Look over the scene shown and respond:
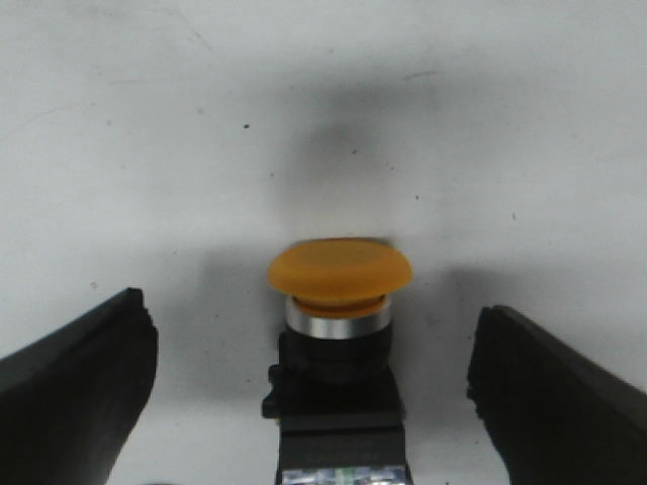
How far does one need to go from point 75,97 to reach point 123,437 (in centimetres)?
9.5

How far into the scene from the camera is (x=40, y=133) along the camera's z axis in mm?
144

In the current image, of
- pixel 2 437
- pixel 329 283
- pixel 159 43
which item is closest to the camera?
pixel 2 437

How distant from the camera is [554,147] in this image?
0.15m

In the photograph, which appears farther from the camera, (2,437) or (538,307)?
(538,307)

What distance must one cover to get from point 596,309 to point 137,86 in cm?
15.2

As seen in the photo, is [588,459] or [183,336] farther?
[183,336]

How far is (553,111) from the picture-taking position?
146 mm

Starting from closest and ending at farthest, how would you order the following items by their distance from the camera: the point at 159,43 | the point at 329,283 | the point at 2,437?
the point at 2,437 → the point at 329,283 → the point at 159,43

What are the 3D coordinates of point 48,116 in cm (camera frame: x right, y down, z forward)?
(-7.9, -3.0, 14.4)

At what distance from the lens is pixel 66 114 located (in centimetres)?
14.4

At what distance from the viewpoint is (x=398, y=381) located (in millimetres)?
155

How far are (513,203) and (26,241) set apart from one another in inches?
5.69

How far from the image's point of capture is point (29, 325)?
150mm

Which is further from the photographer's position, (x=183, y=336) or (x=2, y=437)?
(x=183, y=336)

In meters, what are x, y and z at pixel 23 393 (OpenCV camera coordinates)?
(-0.042, 0.024, 0.070)

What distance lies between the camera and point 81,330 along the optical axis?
0.09 m

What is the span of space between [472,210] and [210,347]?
89 millimetres

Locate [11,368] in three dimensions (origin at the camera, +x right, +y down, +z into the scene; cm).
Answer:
(-4.6, 2.2, 7.4)

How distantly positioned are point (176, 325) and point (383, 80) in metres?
0.10

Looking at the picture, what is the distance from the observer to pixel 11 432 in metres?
0.07

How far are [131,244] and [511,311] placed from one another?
10.7 cm

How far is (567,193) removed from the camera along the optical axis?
5.85 inches
